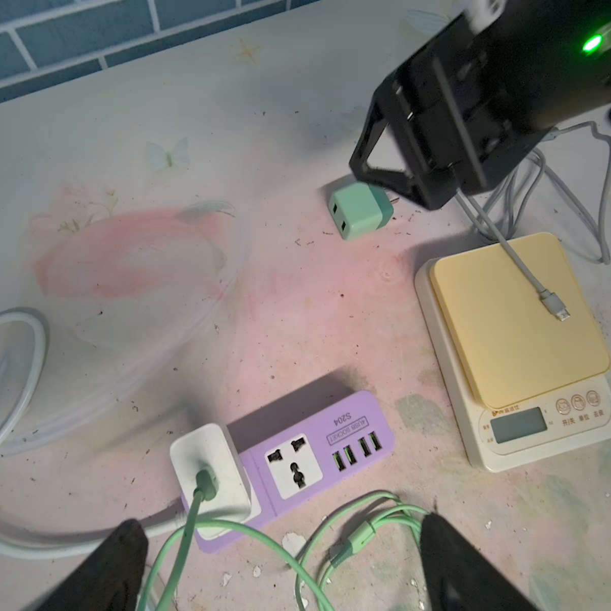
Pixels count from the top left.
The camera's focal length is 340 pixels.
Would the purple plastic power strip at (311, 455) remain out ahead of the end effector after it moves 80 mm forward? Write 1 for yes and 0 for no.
1
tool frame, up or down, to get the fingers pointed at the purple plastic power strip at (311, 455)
down
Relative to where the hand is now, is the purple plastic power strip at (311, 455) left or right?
right
